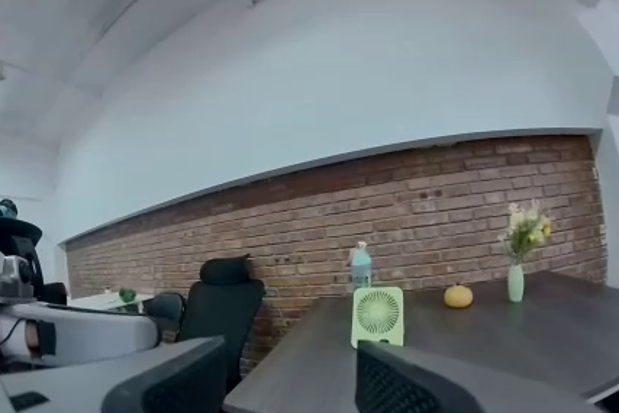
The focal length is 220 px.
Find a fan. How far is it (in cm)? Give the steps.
Location: (377, 320)
Opposite edges: (352, 317), (402, 317)
Size in the image = 402 - 352 = 50 px
True size ≈ 12.7 cm
Distance from the camera = focal length · true size / size in the image = 220 · 12.7 / 50 = 55.9 cm
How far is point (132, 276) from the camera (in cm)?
169.2
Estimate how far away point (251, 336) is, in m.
1.25
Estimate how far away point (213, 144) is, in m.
1.19
